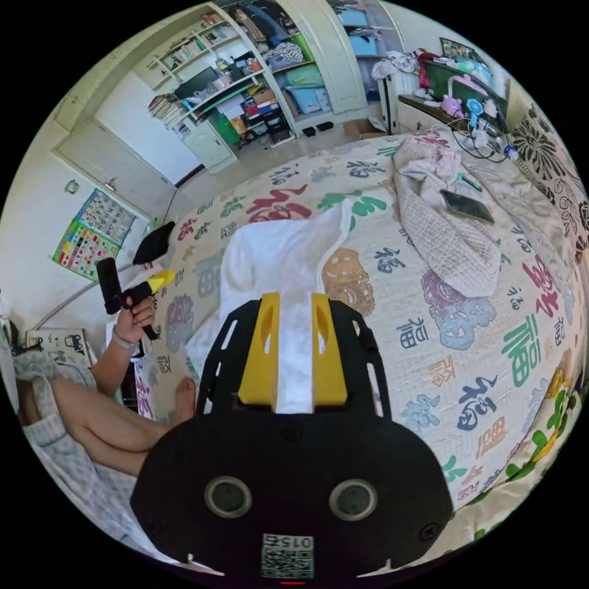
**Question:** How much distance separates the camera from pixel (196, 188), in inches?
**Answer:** 69.2

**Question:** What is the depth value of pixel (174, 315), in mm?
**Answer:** 482

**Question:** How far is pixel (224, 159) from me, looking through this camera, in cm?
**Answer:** 152.4

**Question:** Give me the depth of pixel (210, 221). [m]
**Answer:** 0.565

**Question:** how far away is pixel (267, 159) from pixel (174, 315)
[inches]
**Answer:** 67.3

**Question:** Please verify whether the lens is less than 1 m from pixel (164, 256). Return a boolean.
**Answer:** true

